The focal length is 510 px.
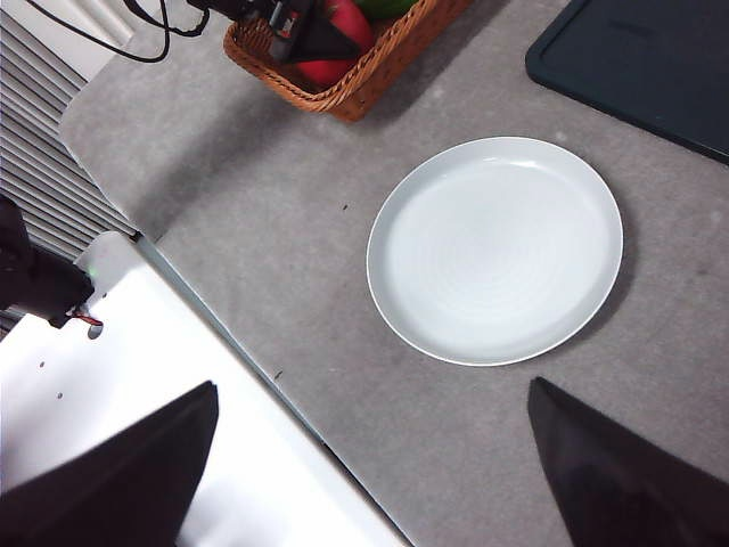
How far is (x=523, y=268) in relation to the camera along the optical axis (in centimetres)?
37.5

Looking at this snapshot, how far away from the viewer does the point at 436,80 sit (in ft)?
1.582

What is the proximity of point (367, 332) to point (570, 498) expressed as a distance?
1.010ft

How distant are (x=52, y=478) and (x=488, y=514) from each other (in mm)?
299

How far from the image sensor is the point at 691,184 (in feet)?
1.169

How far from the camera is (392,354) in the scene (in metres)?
0.391

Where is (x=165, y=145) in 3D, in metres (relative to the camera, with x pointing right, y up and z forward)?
(-0.242, 0.148, 0.600)

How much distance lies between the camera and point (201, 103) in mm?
606

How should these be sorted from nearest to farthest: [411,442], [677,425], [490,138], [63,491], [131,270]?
[63,491] < [677,425] < [411,442] < [490,138] < [131,270]

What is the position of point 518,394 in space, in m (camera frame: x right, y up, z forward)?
(0.097, -0.082, 0.345)

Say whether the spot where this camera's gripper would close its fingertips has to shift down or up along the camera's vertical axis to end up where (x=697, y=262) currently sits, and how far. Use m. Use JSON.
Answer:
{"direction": "up", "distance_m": 0.036}

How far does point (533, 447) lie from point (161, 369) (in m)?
0.328

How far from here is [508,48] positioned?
46.4 centimetres

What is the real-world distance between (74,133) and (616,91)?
650mm

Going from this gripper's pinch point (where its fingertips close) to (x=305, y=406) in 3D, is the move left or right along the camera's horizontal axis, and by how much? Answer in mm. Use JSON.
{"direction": "left", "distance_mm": 54}

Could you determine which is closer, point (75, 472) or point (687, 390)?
point (75, 472)

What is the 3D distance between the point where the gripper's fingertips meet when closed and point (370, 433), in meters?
0.265

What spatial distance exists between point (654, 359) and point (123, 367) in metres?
0.444

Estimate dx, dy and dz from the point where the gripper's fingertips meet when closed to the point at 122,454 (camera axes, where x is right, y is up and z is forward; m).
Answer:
(-0.043, -0.001, -0.036)

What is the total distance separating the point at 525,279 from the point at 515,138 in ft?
0.377

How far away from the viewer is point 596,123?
40.2cm

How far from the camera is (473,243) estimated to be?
1.305 ft

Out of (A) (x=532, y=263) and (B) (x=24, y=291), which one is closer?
(A) (x=532, y=263)

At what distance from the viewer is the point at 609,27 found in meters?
0.428

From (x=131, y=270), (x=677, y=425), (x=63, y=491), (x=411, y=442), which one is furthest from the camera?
(x=131, y=270)

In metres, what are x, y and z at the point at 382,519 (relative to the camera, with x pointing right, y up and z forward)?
(0.006, -0.167, 0.349)
